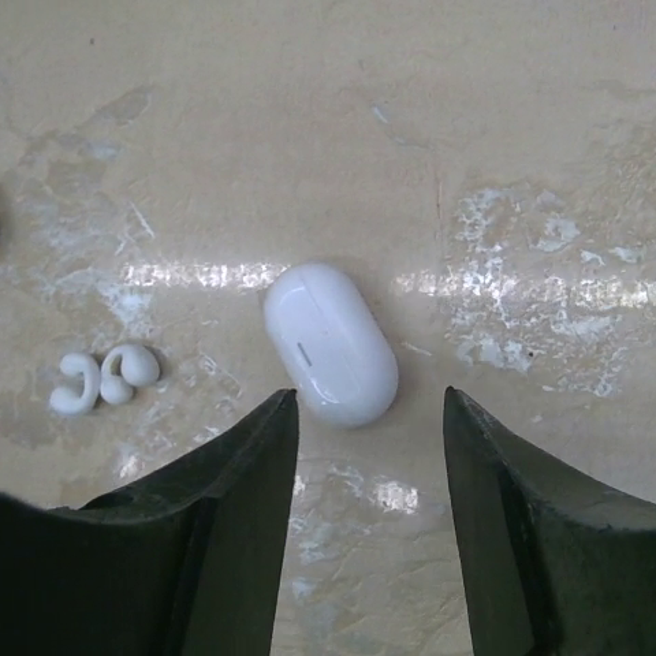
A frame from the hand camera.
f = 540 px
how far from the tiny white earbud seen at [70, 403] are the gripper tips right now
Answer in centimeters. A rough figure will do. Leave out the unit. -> 15
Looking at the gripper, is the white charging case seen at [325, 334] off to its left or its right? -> left
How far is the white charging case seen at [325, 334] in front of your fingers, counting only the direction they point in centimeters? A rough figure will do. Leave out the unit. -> 5
